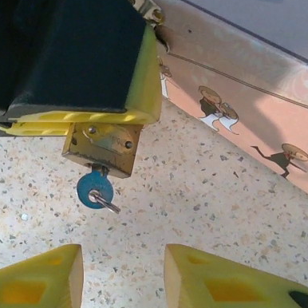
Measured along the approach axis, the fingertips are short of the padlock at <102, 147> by 4 cm.
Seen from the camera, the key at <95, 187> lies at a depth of 13 cm.
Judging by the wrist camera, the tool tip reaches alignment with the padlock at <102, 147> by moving up.
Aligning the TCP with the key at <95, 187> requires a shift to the left.
